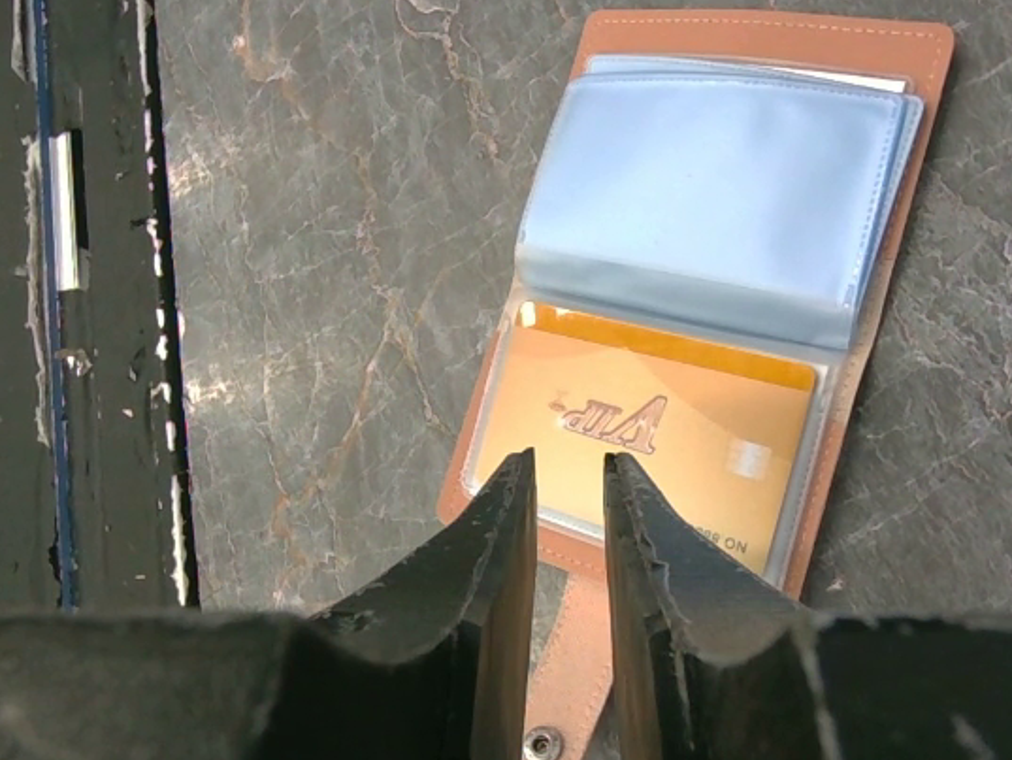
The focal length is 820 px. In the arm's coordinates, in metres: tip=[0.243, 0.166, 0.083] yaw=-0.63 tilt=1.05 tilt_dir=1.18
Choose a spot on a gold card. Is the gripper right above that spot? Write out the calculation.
Gold card: pixel (605, 387)
Where the gripper would land: (679, 468)
Error right in the image: about -0.016 m
Error up in the image: about 0.022 m
Image right, in the arm's axes = (cos(yaw), sin(yaw)) = (cos(-0.63), sin(-0.63)) = (0.808, -0.589)
Image up, in the arm's axes = (-sin(yaw), cos(yaw)) = (0.589, 0.808)
Move = error right * image right + error up * image up = -0.016 * (0.808, -0.589) + 0.022 * (0.589, 0.808) = (0.000, 0.027) m
Target = tip + move = (0.243, 0.166) + (0.000, 0.027) = (0.243, 0.193) m
Distance to move = sqrt(0.000^2 + 0.027^2) = 0.027 m
Lined up (within 0.02 m)? 0.027 >= 0.02, so no
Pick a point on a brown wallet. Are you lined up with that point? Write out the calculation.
Brown wallet: pixel (783, 38)
Where the gripper would land: (679, 468)
Error right in the image: about 0.033 m
Error up in the image: about 0.111 m
Image right, in the arm's axes = (cos(yaw), sin(yaw)) = (cos(-0.63), sin(-0.63)) = (0.808, -0.589)
Image up, in the arm's axes = (-sin(yaw), cos(yaw)) = (0.589, 0.808)
Move = error right * image right + error up * image up = 0.033 * (0.808, -0.589) + 0.111 * (0.589, 0.808) = (0.092, 0.070) m
Target = tip + move = (0.243, 0.166) + (0.092, 0.070) = (0.335, 0.236) m
Distance to move = sqrt(0.092^2 + 0.070^2) = 0.116 m
Lined up (within 0.02 m)? 0.116 >= 0.02, so no
